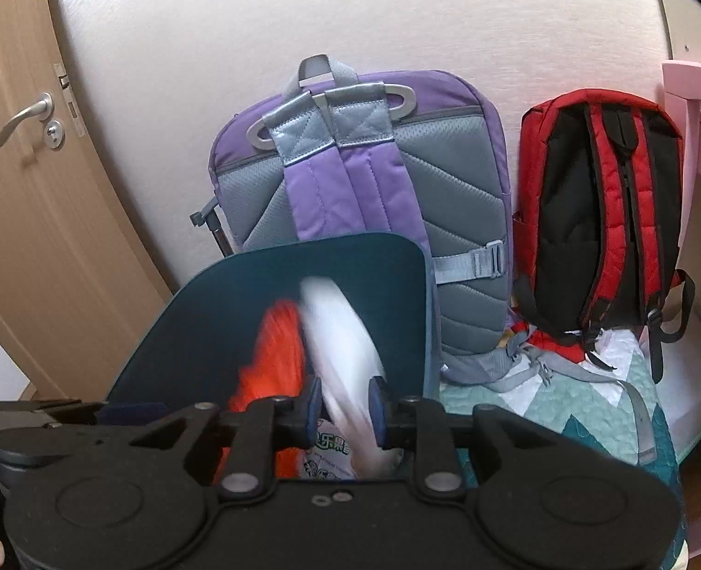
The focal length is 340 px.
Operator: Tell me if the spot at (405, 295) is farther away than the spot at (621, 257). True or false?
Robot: false
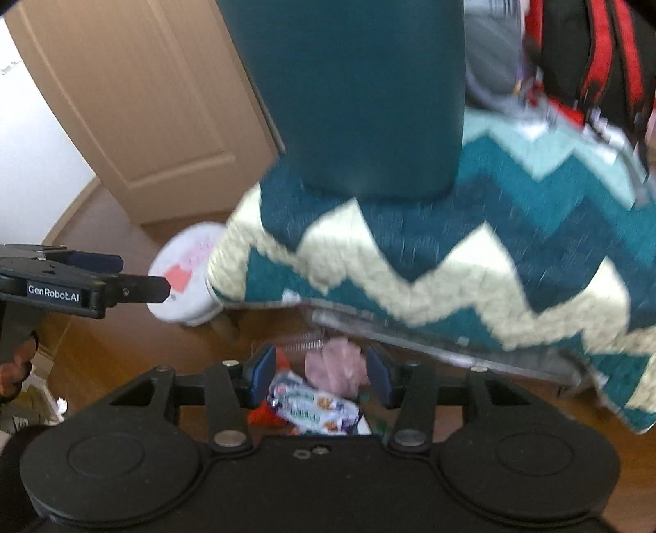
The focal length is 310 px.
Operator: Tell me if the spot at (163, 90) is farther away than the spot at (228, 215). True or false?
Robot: false
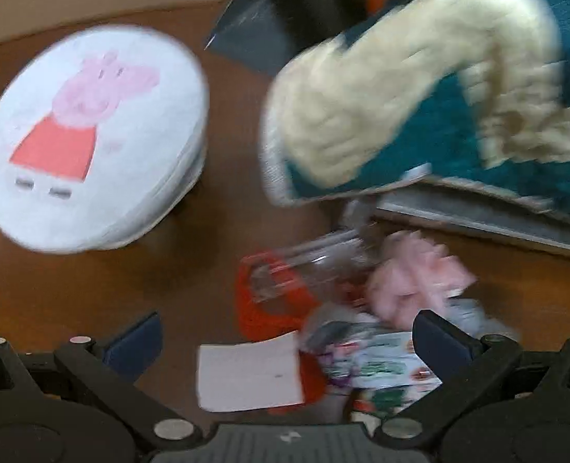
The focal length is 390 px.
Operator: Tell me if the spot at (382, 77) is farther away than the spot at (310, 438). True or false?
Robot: true
